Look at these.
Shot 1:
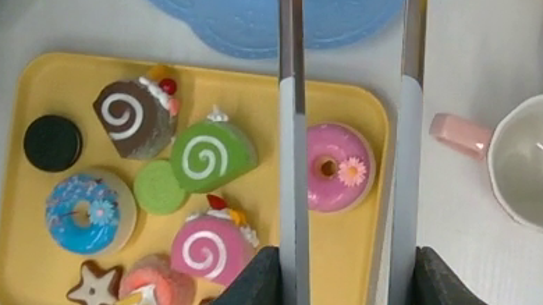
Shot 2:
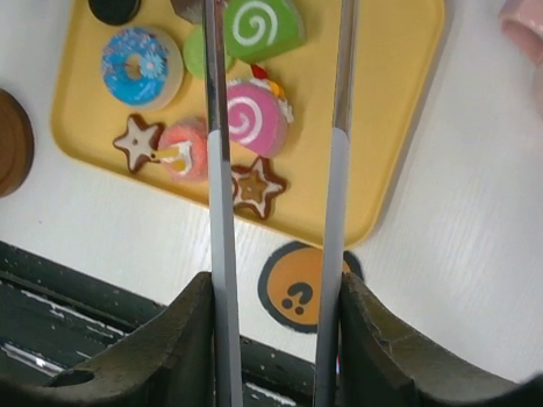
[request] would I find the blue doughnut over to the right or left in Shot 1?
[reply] left
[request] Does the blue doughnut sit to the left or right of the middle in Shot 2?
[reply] left
